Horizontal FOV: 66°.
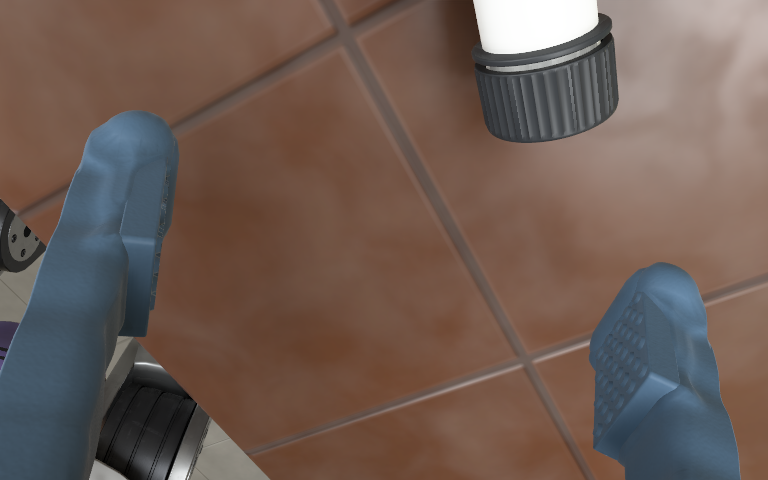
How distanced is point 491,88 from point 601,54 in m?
0.026

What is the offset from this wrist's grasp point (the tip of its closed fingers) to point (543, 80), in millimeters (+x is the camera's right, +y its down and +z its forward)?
(33, -37, 1)

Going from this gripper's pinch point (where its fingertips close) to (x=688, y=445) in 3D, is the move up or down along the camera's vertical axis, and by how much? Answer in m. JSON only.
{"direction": "down", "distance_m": 0.032}

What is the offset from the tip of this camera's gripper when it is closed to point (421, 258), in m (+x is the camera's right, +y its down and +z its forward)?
(0.010, 0.007, 0.091)

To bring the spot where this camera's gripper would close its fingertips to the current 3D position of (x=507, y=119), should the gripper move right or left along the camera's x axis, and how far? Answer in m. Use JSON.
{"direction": "right", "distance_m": 0.026}

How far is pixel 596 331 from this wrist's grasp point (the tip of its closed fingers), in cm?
5.1

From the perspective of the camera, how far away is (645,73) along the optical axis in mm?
186

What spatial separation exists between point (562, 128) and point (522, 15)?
0.028 m

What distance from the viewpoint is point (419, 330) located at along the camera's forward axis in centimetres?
24.5

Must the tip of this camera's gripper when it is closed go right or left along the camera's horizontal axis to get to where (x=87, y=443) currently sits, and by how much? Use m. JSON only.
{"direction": "left", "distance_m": 0.038}

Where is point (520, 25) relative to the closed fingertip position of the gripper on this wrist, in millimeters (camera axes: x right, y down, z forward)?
(27, -49, -2)

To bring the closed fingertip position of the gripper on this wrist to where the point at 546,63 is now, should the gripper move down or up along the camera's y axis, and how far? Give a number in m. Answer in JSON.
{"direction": "up", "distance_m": 0.041}

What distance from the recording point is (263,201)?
0.217 meters

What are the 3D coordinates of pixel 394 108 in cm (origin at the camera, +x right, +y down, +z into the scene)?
(0.3, -4.3, 19.6)

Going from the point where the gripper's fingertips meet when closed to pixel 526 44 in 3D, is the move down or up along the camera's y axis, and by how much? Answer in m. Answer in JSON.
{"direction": "up", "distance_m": 0.045}

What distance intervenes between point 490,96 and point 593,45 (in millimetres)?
26

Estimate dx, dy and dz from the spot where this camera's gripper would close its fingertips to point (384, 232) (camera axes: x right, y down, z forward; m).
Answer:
(-0.004, -0.003, 0.086)

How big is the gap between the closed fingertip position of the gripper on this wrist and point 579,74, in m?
0.056

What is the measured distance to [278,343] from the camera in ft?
0.831

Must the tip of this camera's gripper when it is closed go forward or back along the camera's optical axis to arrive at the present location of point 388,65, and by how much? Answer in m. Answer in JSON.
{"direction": "forward", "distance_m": 0.053}
